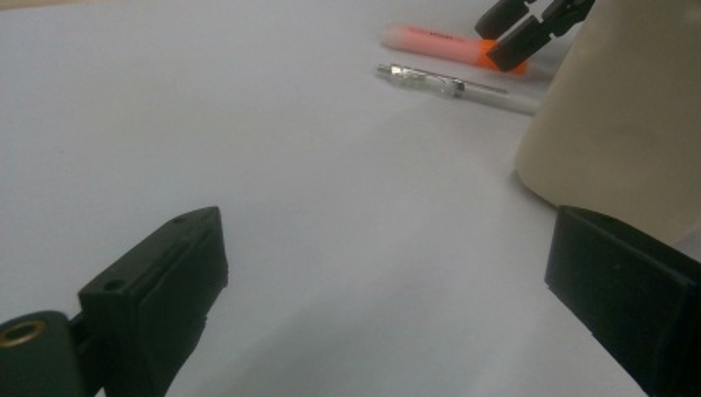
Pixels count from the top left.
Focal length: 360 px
- Compute the depth of pixel column 420, row 291 in camera coordinates. Report lengths in millimetres. A rough figure will do.
- 148 mm
- Compute the depth of pixel column 670, row 121 in camera coordinates. Report lengths in millimetres. A rough figure will do.
- 130 mm
- Compute the depth of pixel column 592, row 124 in camera coordinates. Report lengths in millimetres. A rough figure will do.
- 149 mm
- Compute the depth of pixel column 357, row 359 in camera coordinates. Report lengths in millimetres. A rough figure will do.
- 127 mm
- Compute the depth of pixel column 359, row 325 in camera coordinates. Report lengths in millimetres. A rough figure will do.
- 136 mm
